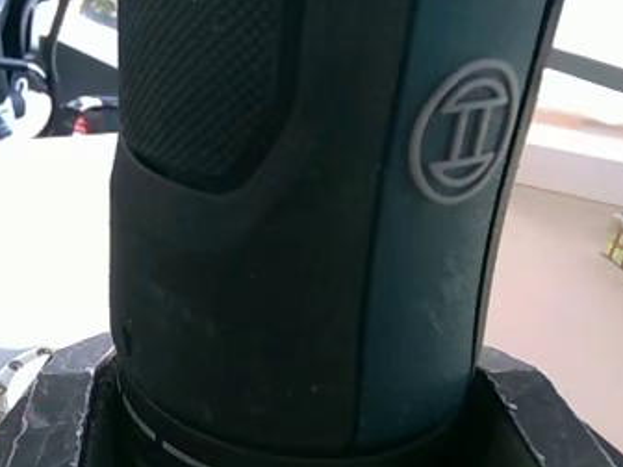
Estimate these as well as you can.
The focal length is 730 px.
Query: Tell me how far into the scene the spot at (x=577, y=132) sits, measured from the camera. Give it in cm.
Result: It's about 69.0 cm away.
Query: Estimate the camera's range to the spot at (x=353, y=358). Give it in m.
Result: Its depth is about 0.063 m.
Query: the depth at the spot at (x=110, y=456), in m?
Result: The camera is 0.073 m from the spot at (x=110, y=456).
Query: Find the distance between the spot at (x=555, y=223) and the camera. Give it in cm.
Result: The camera is 61.8 cm from the spot at (x=555, y=223).
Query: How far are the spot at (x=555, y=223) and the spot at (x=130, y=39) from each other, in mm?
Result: That's roughly 594 mm.
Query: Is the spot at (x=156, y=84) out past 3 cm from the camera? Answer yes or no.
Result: Yes
